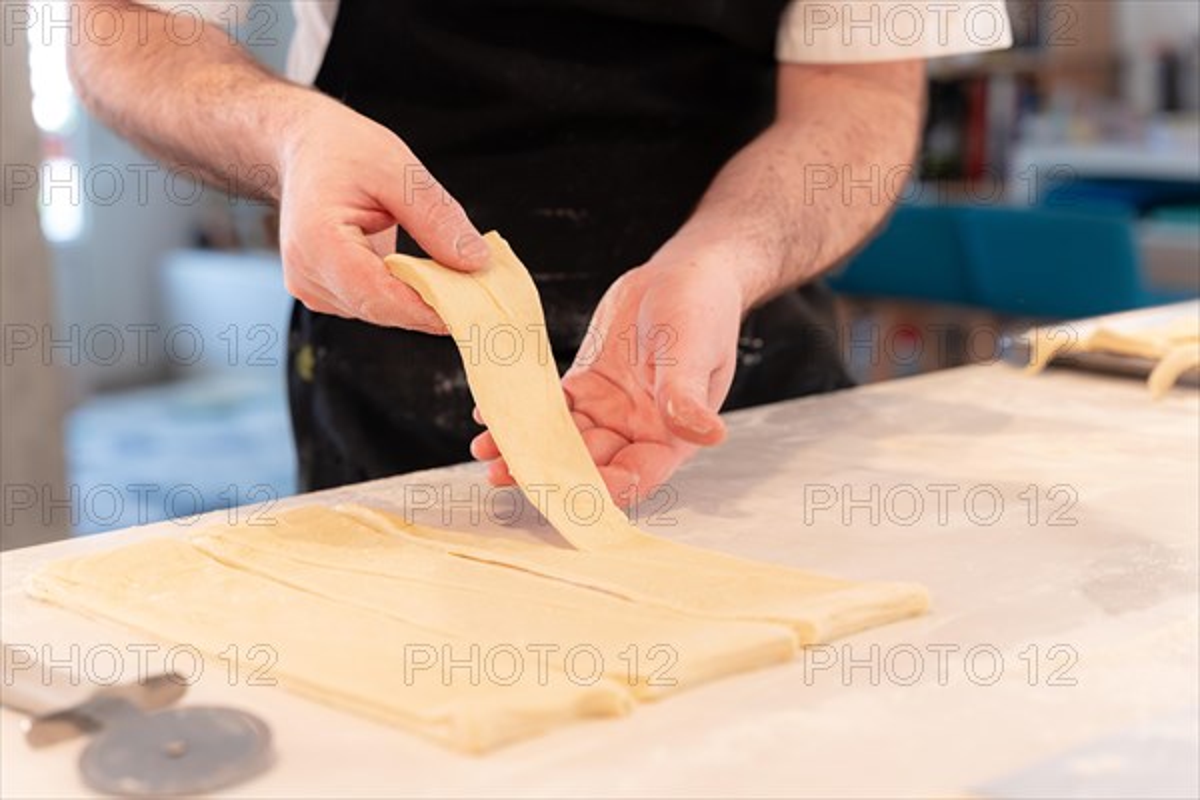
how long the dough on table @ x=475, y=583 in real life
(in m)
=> 0.48 m
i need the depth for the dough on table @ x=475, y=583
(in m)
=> 1.45 m
